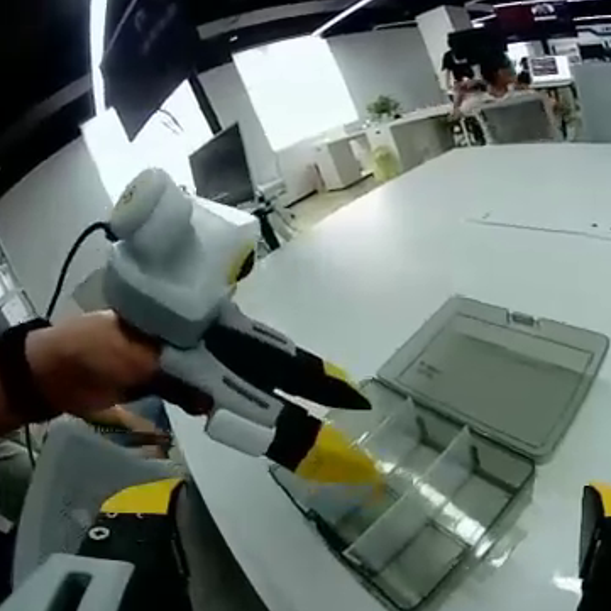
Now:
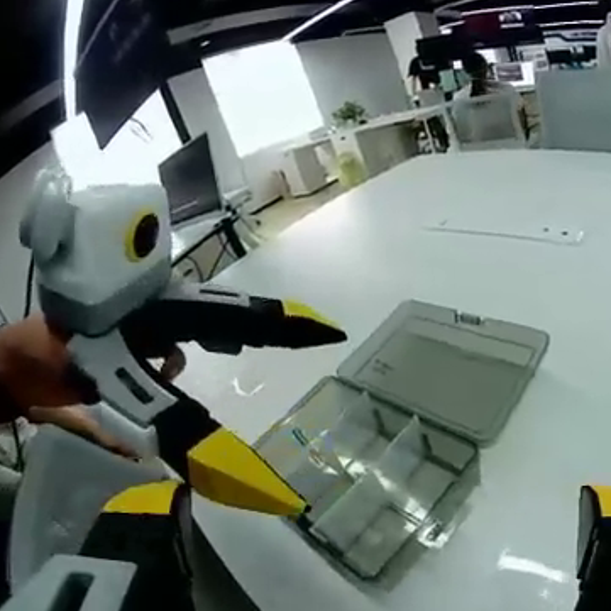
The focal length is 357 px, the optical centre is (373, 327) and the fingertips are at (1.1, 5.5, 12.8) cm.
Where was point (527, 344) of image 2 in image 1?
[584, 348]
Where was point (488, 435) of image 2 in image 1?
[544, 450]
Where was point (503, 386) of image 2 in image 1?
[560, 395]
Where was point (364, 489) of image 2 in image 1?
[406, 506]
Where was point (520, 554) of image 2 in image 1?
[570, 573]
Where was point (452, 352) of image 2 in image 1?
[504, 356]
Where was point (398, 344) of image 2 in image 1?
[445, 344]
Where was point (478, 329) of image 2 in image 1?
[531, 330]
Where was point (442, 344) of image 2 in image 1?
[493, 346]
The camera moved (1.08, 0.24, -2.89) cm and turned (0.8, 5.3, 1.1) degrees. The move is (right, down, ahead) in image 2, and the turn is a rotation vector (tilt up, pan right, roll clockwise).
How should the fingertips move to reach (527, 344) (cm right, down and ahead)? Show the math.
Match in image 1: (584, 348)
Lens distortion: too large to triangulate
Depth by eye ≈ 28.8 cm
Right of the camera ≈ 13.3 cm
Down from the camera ≈ 1.4 cm
Offset = (right, down, depth) - fingertips = (13.3, 1.4, 28.8) - (1.1, 5.5, 12.8) = (12.2, -4.1, 16.0) cm
Would closing now pinch that exact spot? no
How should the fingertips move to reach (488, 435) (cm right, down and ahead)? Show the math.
Match in image 1: (544, 450)
Lens distortion: too large to triangulate
Depth by eye ≈ 23.1 cm
Right of the camera ≈ 8.0 cm
Down from the camera ≈ 7.5 cm
Offset = (right, down, depth) - fingertips = (8.0, 7.5, 23.1) - (1.1, 5.5, 12.8) = (6.9, 2.0, 10.3) cm
Would closing now pinch that exact spot? no
